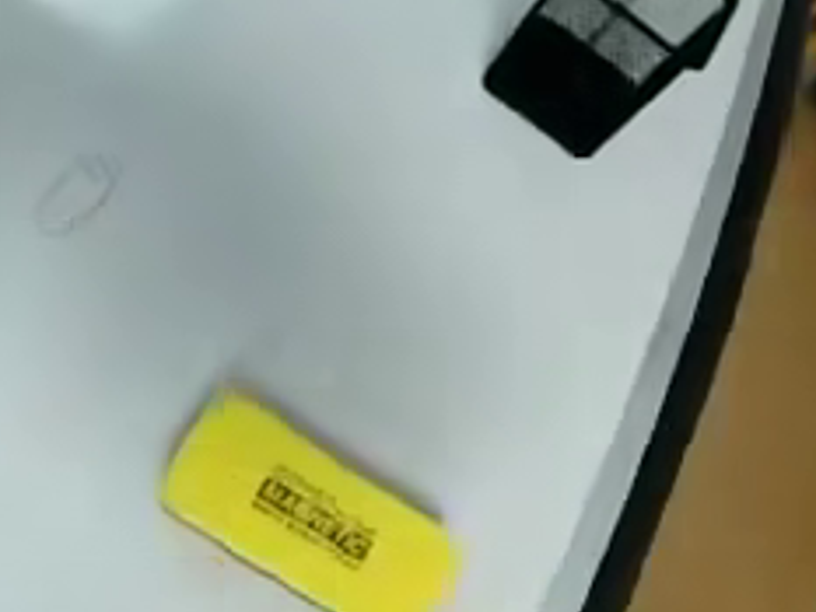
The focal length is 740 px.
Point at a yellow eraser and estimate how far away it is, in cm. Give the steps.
Location: (250, 484)
Opposite edges: (187, 441), (440, 604)
Size in pixels = sqrt((440 - 187)^2 + (604 - 441)^2) = 301 px
Actual size: about 11.0 cm
Depth = focal length * actual size / size in pixels = 740 * 11.0 / 301 = 27.0 cm
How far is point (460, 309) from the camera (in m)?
0.33
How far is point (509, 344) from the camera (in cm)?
33.1
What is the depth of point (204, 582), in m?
0.26
